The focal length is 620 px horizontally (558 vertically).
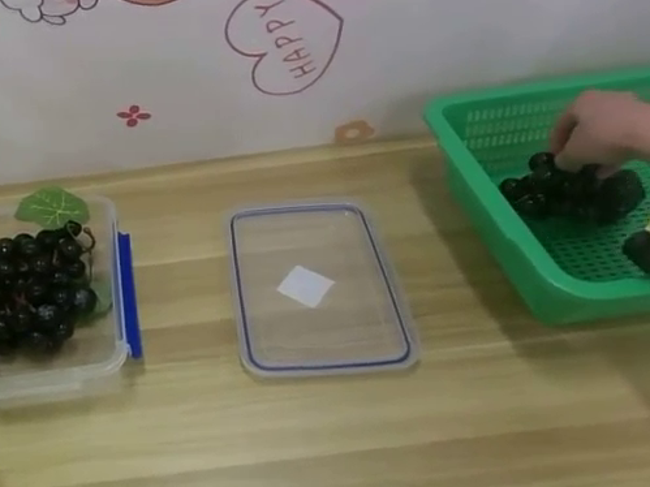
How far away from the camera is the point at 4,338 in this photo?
48.0 cm

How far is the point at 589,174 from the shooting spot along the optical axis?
0.594 meters

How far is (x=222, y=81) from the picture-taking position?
0.611m

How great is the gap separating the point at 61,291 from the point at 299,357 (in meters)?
0.211

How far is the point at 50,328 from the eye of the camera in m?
0.487

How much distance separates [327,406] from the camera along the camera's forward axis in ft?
1.683

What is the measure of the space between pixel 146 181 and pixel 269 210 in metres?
0.145

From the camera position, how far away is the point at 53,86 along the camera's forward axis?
1.828 feet

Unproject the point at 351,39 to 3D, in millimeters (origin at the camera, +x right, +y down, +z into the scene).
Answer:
(25, -220, 617)

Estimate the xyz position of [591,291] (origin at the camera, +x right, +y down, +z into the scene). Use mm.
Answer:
(177, 35, 494)

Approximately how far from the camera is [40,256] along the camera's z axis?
1.639 ft

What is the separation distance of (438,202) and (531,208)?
104 mm

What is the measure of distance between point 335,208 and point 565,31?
309mm

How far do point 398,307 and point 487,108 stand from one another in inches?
9.59

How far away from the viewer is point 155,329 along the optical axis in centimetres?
53.8

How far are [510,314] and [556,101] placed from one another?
0.797 ft

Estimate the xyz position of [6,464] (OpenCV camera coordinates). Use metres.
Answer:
(-0.240, 0.191, 0.442)

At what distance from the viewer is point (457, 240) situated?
2.176 feet
